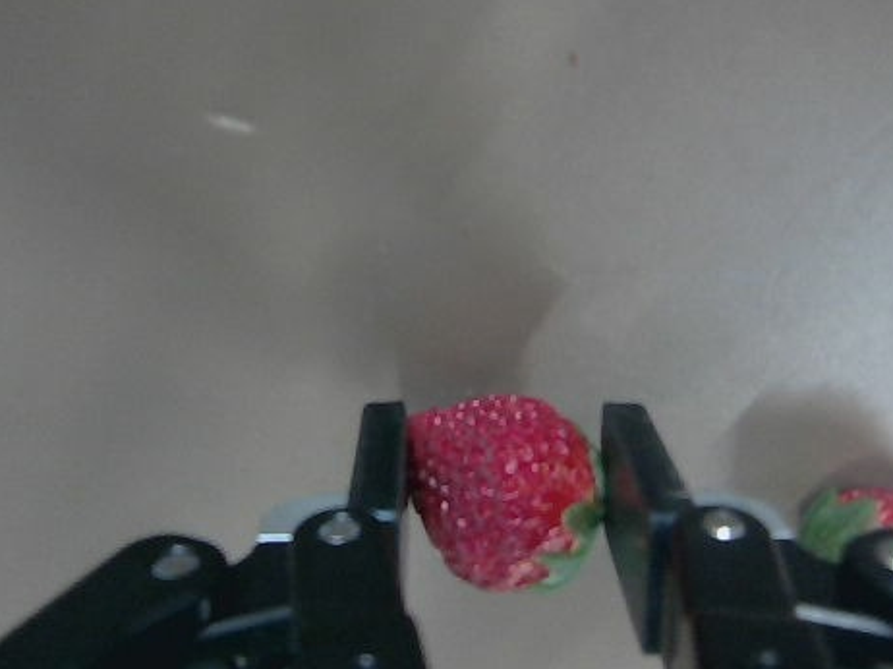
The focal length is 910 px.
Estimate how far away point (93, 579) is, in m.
0.10
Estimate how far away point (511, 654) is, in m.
0.21
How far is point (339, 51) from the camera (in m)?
0.13
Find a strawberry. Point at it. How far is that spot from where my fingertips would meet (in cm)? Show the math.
Where the fingertips would meet: at (505, 456), depth ≈ 15.9 cm
Strawberry: at (505, 476), depth ≈ 14.5 cm
Forward = object depth - fingertip depth = 14.5 - 15.9 = -1.4 cm
Right of the fingertips ≈ -0.1 cm
Down from the fingertips ≈ 0.0 cm
Distance = sqrt(forward^2 + right^2 + down^2) = sqrt((-1.4)^2 + (-0.1)^2 + 0.0^2) = 1.4 cm
